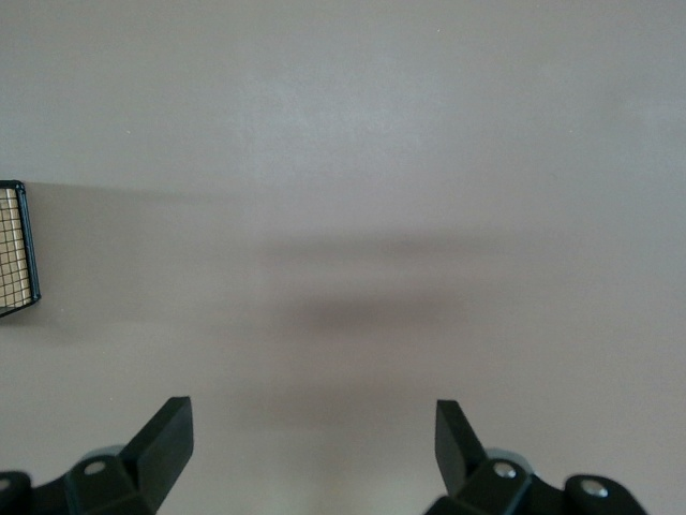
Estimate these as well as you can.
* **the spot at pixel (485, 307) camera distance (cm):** 54.5
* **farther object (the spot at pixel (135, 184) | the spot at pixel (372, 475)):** spot at pixel (372, 475)
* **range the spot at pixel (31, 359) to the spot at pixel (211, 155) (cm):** 37.9
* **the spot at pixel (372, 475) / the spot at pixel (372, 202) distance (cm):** 39.1
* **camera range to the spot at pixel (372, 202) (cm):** 51.9
